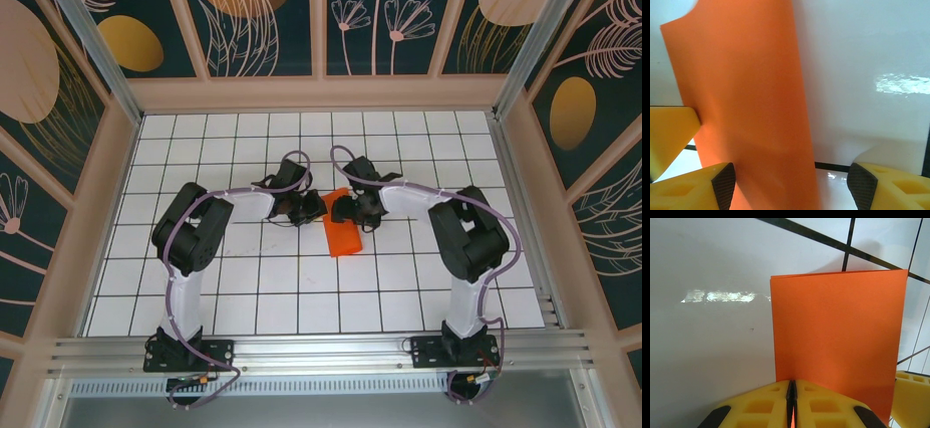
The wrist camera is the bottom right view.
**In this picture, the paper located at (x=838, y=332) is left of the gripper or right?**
That's right.

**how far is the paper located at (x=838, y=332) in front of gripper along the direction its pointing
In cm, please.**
1.6 cm along the approach axis.

